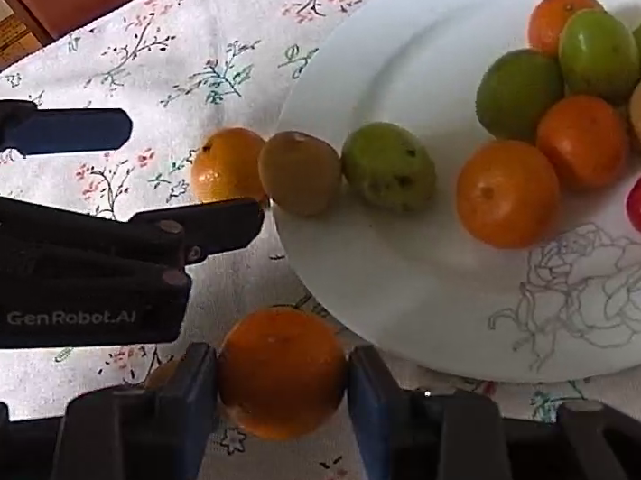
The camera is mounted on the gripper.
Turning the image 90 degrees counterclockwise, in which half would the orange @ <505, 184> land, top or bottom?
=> Top
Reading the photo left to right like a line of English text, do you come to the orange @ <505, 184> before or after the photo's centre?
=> After
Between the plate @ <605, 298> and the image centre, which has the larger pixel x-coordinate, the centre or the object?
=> The object
